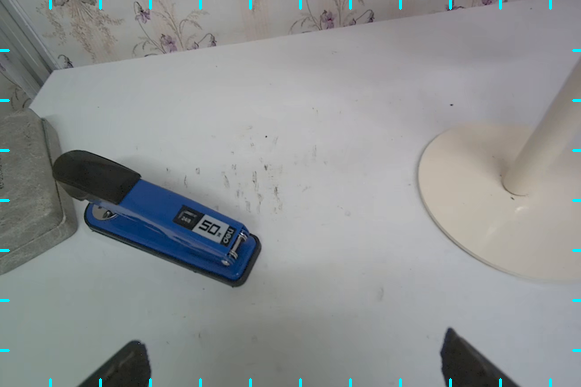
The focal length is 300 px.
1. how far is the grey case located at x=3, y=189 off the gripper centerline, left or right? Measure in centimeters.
Left: 23 cm
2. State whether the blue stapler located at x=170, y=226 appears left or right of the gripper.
Left
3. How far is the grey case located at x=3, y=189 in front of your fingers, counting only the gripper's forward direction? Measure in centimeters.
15 cm
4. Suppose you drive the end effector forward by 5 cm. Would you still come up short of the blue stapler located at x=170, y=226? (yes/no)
Yes
